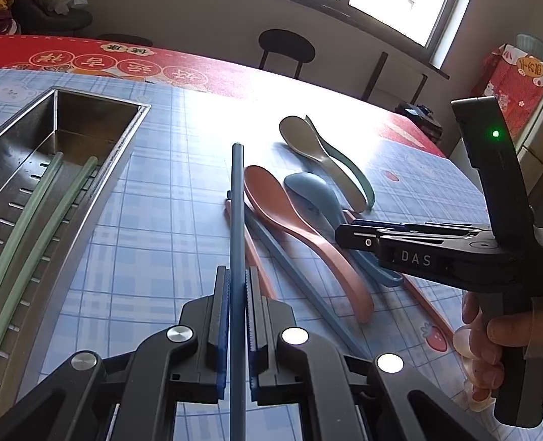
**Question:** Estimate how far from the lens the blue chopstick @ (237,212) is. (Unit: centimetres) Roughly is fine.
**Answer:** around 13 cm

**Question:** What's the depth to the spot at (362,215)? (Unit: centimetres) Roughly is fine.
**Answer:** around 30 cm

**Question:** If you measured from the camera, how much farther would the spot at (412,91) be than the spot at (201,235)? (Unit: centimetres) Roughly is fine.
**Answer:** around 134 cm

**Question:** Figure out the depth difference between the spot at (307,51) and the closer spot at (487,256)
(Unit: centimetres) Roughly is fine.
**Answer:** around 104 cm

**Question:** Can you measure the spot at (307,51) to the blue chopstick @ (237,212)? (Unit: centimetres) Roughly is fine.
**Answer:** around 125 cm

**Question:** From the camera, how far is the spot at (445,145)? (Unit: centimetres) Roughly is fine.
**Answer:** around 186 cm

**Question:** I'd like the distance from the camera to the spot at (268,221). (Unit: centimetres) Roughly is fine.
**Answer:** around 23 cm

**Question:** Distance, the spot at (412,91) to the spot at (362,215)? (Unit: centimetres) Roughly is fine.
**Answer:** around 162 cm

